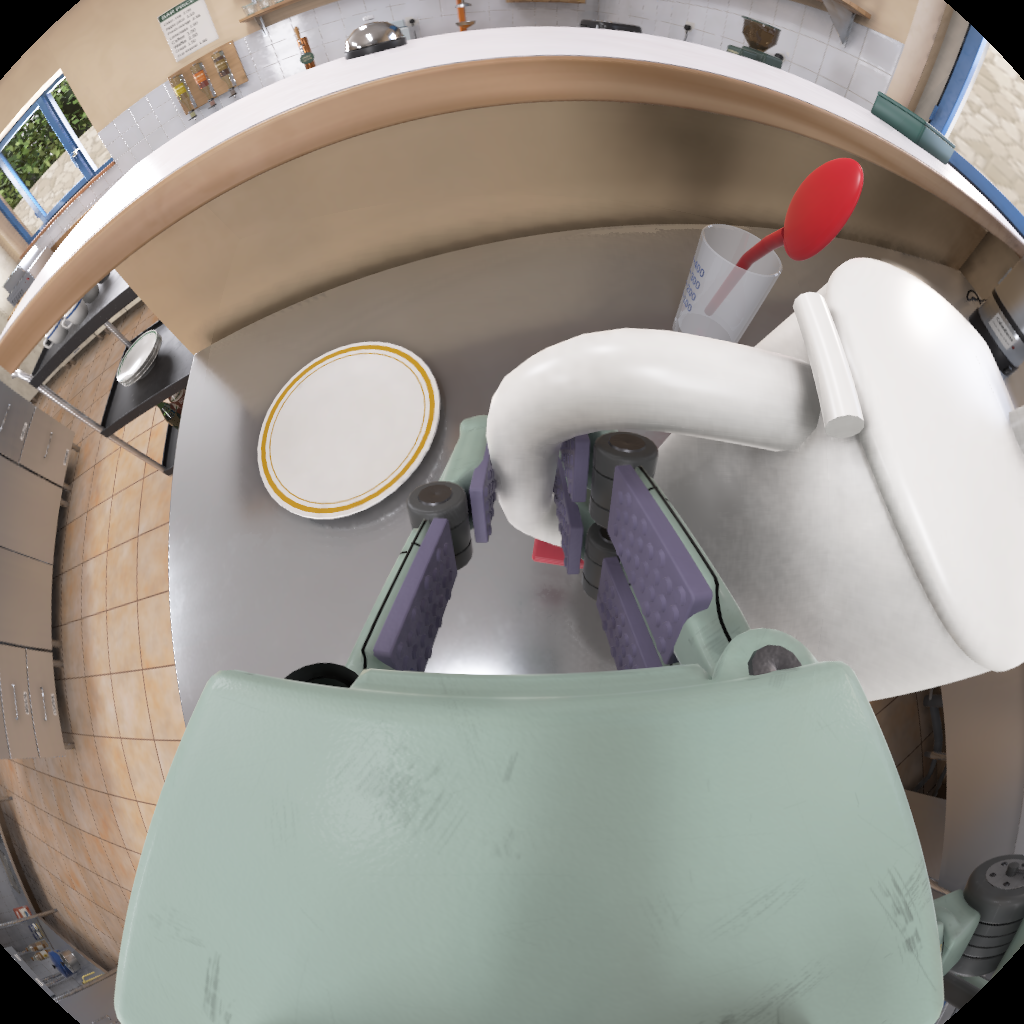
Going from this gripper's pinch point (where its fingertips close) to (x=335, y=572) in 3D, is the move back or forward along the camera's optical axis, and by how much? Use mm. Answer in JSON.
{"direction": "forward", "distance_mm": 189}

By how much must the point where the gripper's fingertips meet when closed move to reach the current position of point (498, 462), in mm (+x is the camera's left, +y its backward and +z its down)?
(8, 26, 4)

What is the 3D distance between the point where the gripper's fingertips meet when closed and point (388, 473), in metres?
0.225

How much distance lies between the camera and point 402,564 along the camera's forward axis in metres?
0.079

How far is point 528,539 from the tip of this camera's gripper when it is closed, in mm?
194

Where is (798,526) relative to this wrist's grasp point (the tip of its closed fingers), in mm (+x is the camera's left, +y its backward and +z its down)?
(-51, 64, 19)

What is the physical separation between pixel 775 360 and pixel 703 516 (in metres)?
0.047

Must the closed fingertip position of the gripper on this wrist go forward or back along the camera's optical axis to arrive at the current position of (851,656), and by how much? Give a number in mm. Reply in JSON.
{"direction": "back", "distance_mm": 69}

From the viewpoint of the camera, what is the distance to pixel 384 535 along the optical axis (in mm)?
326

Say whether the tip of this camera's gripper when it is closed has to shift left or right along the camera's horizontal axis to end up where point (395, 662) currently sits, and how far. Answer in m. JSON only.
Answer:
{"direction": "left", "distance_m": 0.025}

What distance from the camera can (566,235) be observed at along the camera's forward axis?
445 mm

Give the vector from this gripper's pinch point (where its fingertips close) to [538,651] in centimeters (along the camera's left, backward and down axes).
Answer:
(-1.5, -16.2, 12.1)

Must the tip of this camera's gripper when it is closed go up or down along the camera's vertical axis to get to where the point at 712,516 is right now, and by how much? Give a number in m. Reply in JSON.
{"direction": "down", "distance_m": 0.017}

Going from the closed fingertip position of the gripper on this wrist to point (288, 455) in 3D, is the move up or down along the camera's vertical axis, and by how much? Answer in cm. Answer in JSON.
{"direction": "up", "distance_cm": 3.8}

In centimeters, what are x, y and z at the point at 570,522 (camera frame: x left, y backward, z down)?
(-1.6, -10.9, 0.3)

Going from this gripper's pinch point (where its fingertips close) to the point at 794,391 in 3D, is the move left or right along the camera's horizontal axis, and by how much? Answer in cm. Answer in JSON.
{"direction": "right", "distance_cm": 4.6}

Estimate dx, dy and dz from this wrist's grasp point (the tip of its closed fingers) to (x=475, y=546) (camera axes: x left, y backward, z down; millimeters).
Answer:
(34, -190, 44)

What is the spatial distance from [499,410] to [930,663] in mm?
107

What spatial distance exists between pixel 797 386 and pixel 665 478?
0.068 meters

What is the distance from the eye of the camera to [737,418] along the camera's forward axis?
63 mm
